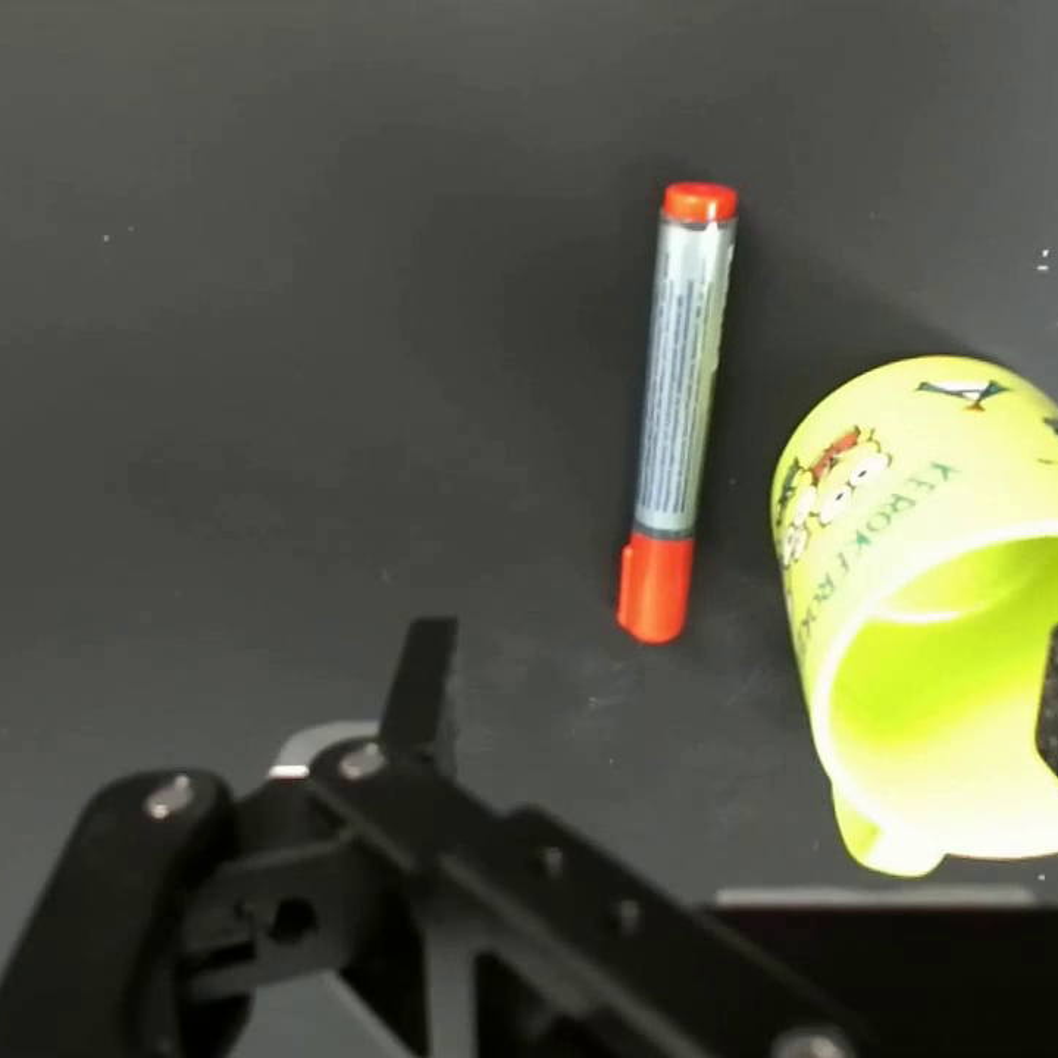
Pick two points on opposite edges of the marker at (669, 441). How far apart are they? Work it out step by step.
True span ≈ 12.9 cm
Endpoints: (645, 642), (702, 184)
Span in the image = sqrt((702 - 645)^2 + (642 - 184)^2) = 462 px
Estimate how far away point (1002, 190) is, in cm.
26.5
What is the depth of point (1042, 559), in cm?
29.5
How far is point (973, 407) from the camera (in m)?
0.252
